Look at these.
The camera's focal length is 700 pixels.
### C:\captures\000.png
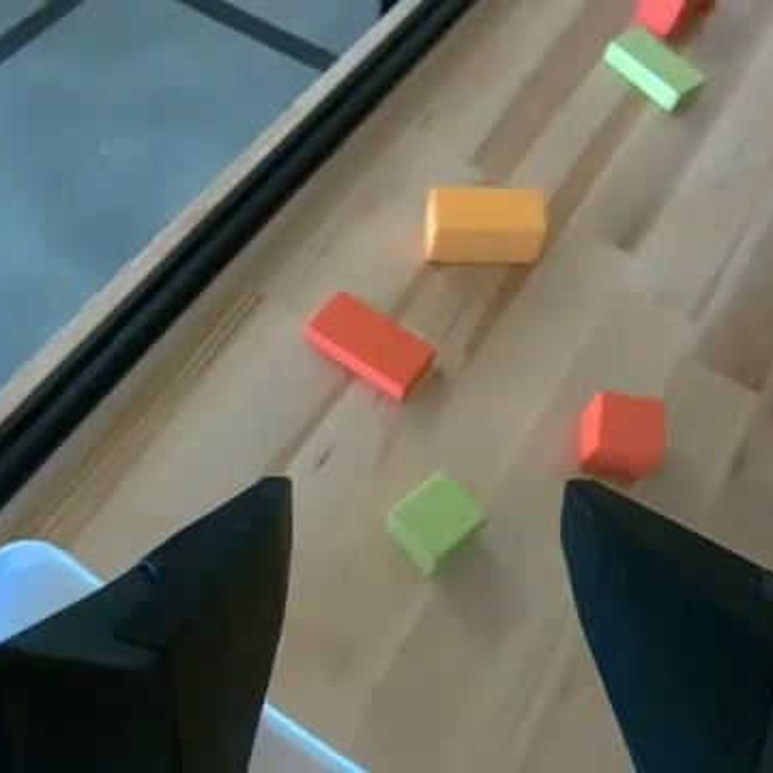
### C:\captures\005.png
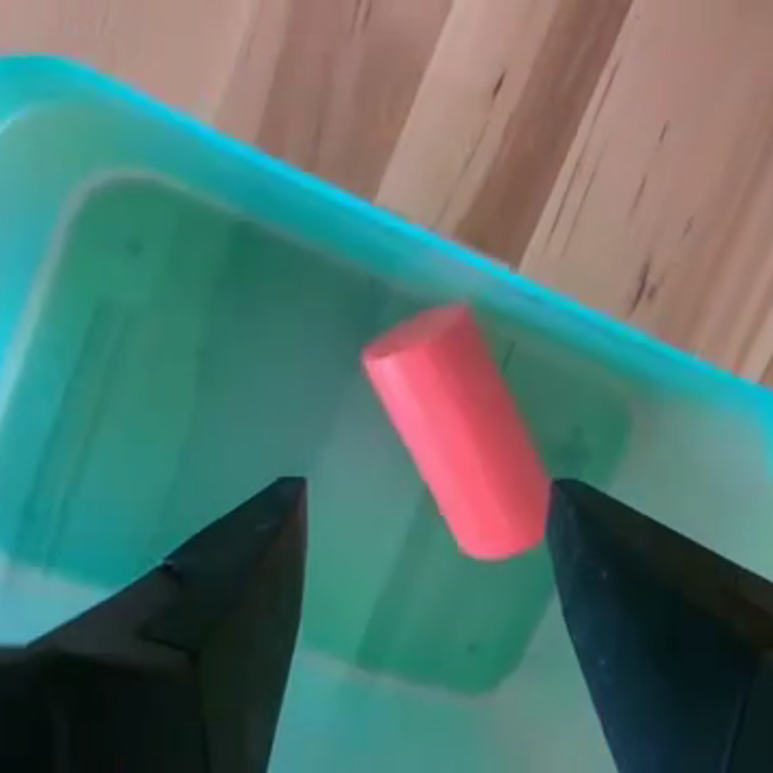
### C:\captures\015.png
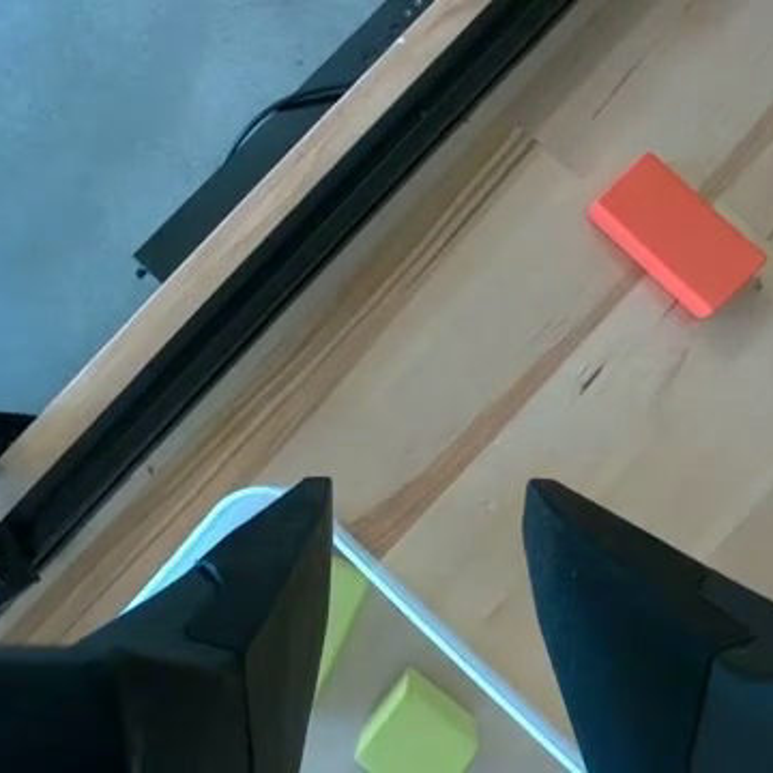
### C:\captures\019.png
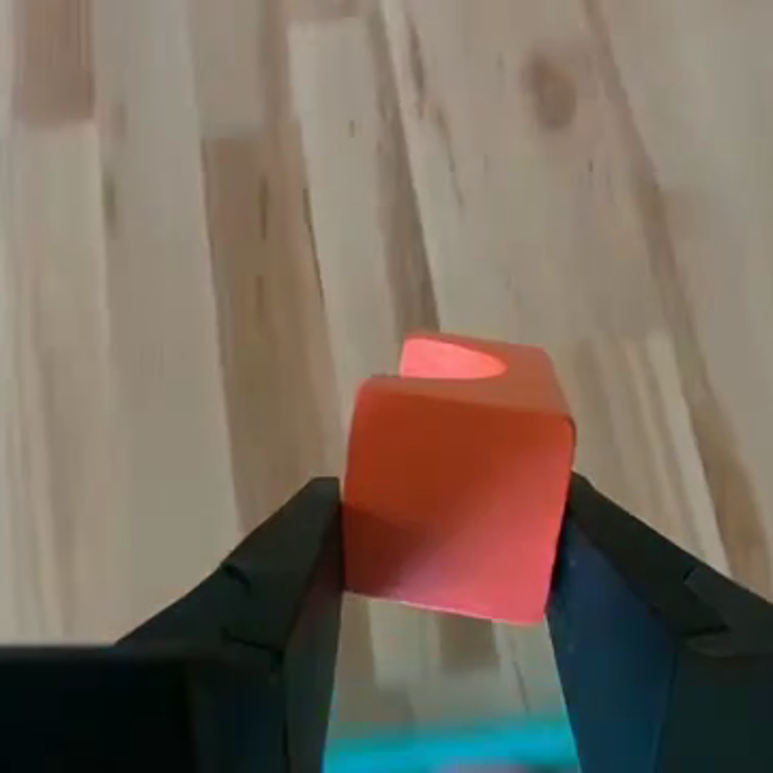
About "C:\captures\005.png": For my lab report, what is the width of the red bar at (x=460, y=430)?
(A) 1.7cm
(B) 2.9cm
B

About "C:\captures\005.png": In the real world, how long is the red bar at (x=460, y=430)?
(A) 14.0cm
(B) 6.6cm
B

